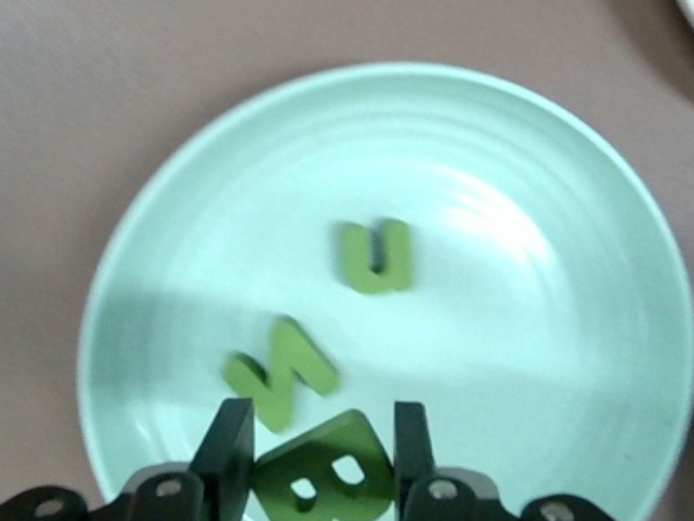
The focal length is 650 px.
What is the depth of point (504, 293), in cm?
22.9
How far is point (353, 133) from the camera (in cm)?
20.9
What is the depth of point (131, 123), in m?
0.213
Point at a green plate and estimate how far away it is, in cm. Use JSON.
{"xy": [526, 204], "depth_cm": 22.3}
